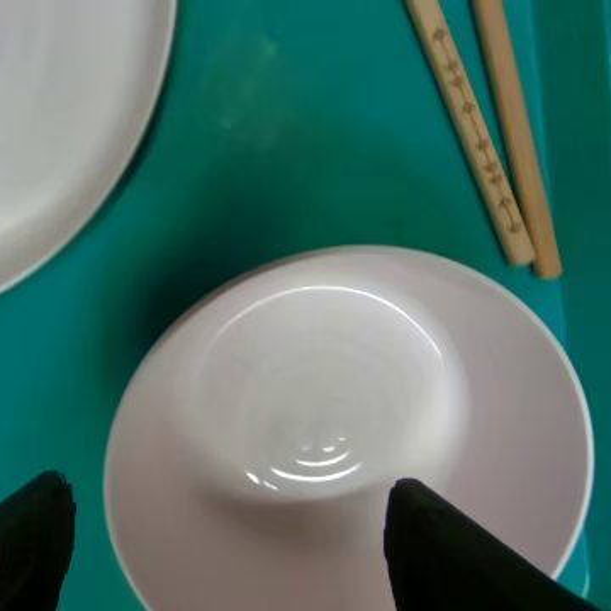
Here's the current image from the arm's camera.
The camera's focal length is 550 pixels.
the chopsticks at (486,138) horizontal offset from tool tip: right: 7.3 centimeters
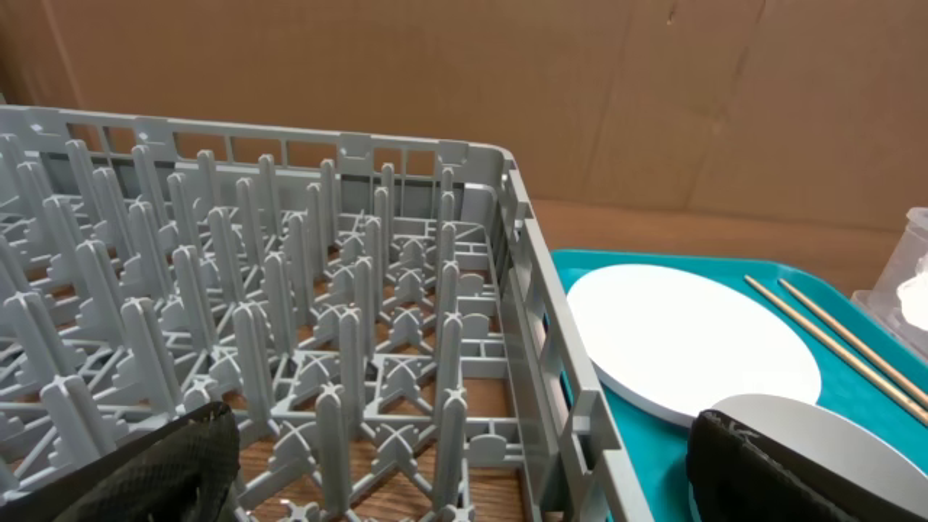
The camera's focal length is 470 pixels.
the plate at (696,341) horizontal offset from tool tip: right: 18.9 centimeters
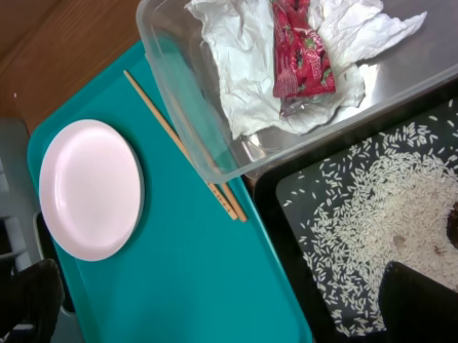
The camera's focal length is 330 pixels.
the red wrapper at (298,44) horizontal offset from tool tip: right: 6.9 centimeters
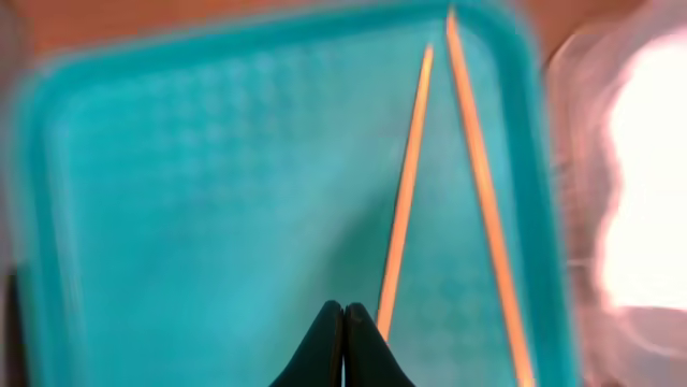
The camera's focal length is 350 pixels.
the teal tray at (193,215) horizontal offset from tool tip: left: 8.9 centimeters
